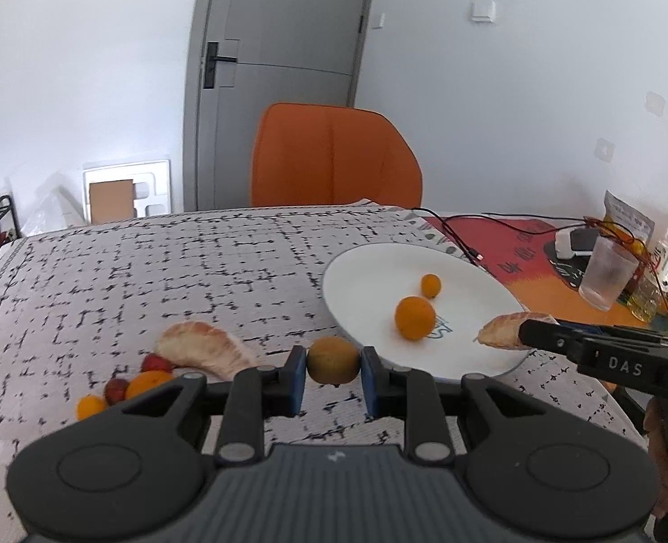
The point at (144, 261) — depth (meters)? 0.343
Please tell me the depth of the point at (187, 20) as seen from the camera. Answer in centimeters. 110.2
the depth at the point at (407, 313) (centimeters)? 28.4
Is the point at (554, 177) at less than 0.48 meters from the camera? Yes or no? No
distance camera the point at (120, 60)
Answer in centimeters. 106.7
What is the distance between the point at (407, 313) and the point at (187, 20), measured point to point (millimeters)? 1623
